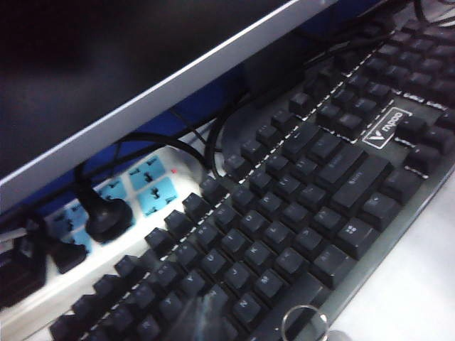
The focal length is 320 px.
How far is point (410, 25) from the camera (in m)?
0.292
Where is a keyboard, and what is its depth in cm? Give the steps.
Pixel: (330, 181)
Edges: (228, 157), (357, 289)
Size in the image = sqrt((357 - 228)**2 + (289 - 157)**2) = 185 px
Real size ~ 13.2 cm
Depth = focal length * real size / size in the image = 320 * 13.2 / 185 = 22.8 cm
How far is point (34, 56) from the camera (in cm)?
14.6
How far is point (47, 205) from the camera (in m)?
0.304
